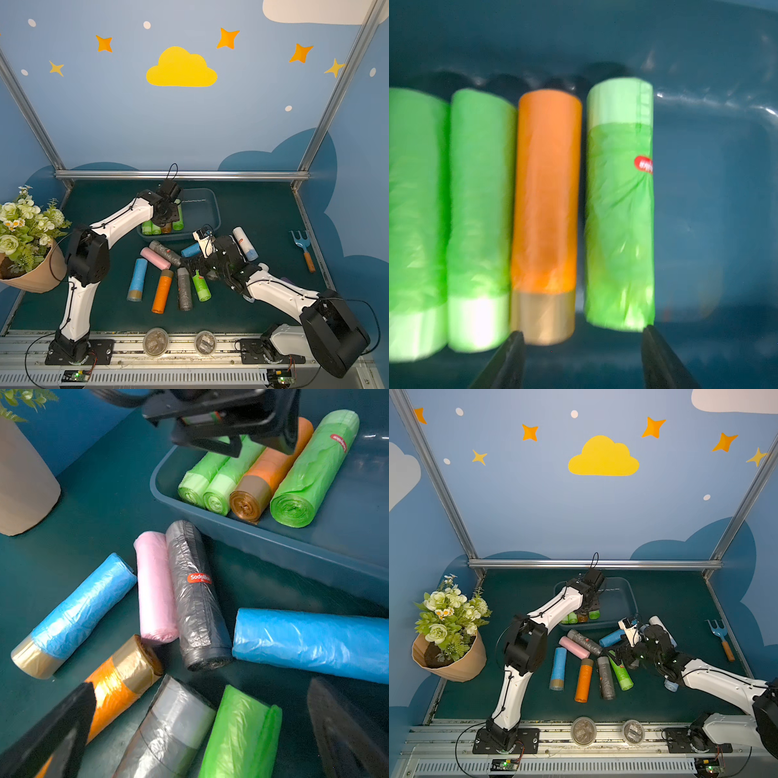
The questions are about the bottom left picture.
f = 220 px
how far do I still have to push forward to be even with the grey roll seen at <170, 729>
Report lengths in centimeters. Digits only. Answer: 3.6
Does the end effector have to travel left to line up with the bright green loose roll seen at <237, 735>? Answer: No
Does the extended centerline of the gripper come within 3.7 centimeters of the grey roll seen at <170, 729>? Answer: No
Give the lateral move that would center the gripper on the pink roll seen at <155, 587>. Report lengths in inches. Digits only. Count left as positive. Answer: 1.8
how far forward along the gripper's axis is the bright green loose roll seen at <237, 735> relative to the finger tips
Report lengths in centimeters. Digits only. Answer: 2.7
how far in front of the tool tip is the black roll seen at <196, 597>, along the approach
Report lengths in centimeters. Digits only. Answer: 11.7
